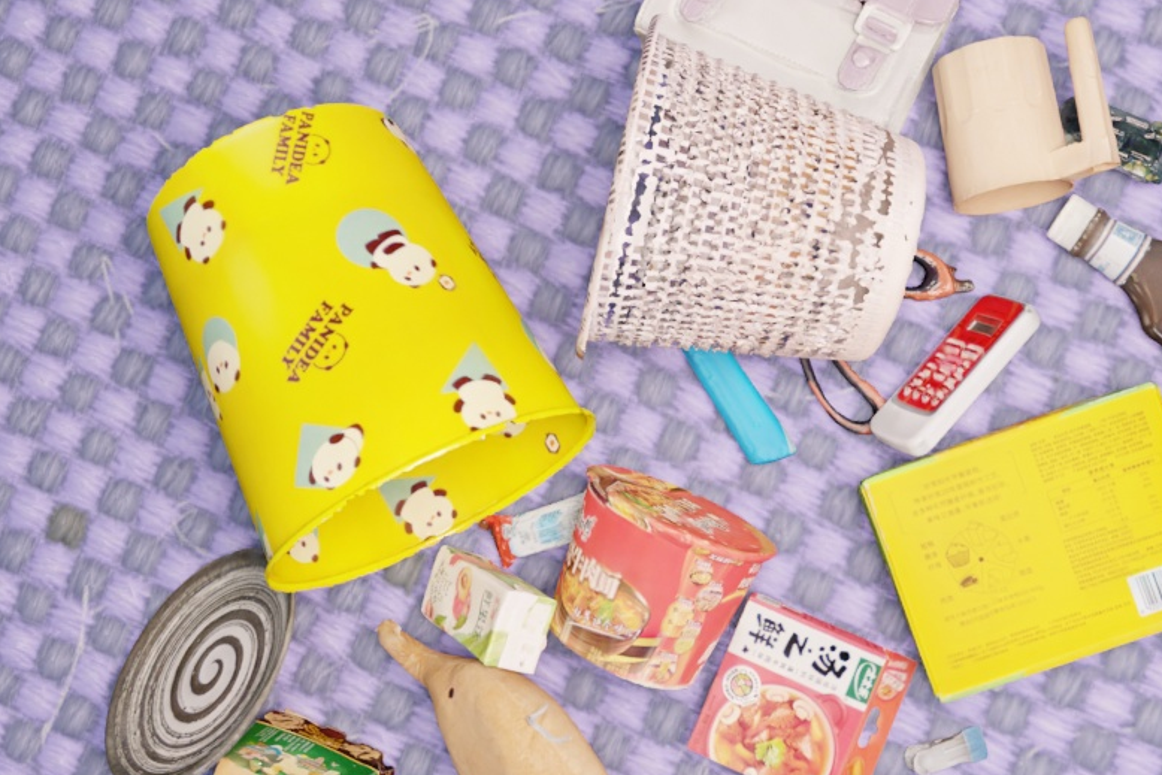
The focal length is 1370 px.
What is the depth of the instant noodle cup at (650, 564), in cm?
92.0
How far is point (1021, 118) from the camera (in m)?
0.90
